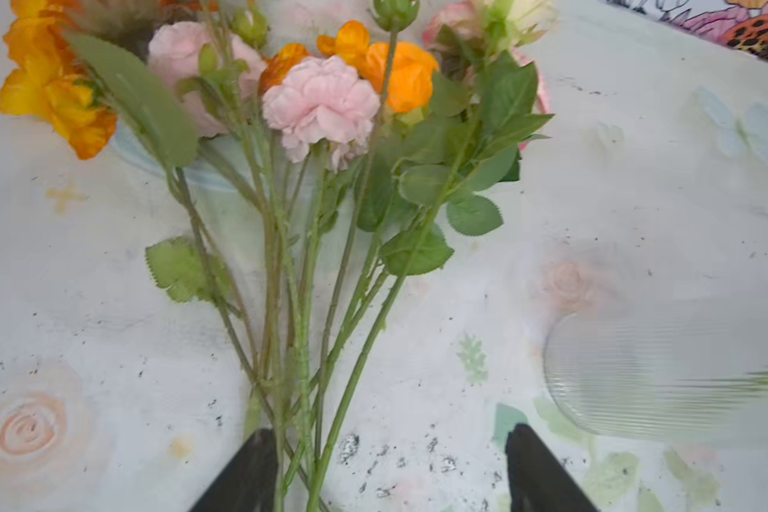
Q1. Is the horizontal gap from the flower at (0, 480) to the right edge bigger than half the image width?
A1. yes

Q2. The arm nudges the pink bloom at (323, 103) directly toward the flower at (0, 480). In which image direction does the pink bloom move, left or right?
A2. left

